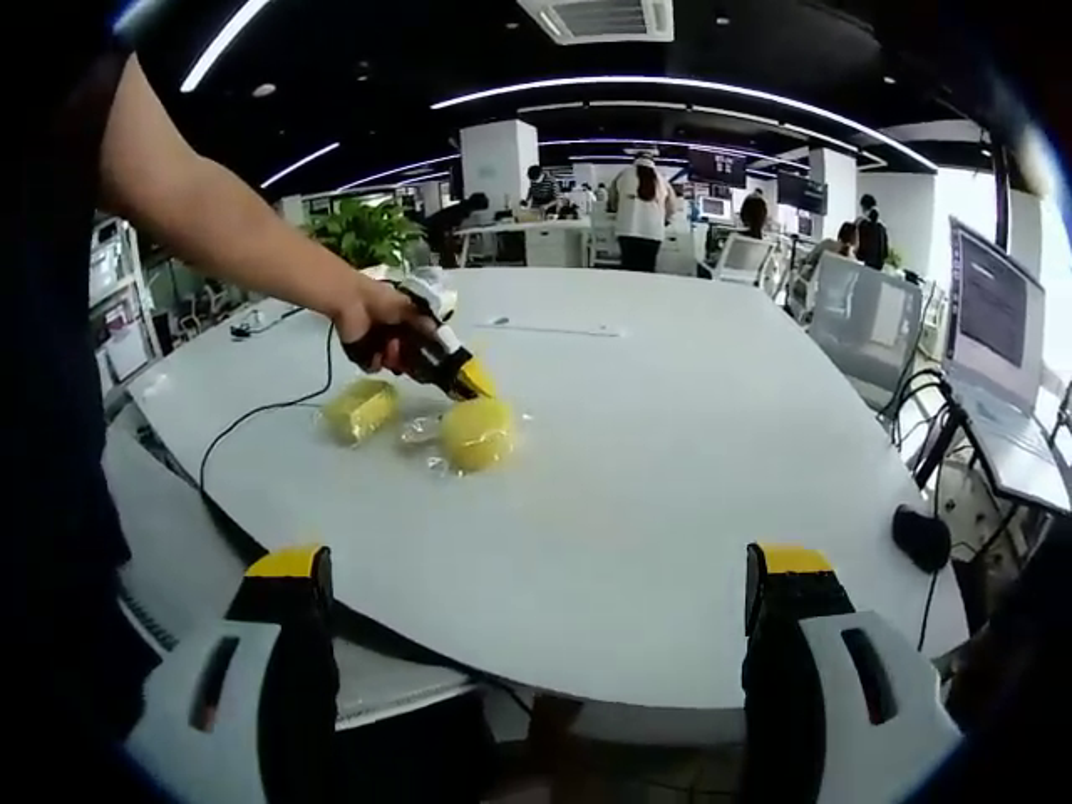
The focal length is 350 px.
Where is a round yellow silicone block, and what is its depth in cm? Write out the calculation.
Pixel: (478, 426)
Edge pixels: (441, 435), (513, 435)
Apparent size = 513 - 441 = 72 px
True size: about 7.6 cm
Depth = focal length * true size / apparent size = 350 * 7.6 / 72 = 36.9 cm
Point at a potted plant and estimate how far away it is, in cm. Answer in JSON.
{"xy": [365, 235], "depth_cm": 75.9}
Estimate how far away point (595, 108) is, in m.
4.030
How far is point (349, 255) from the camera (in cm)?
74.5
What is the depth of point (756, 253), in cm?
198.3
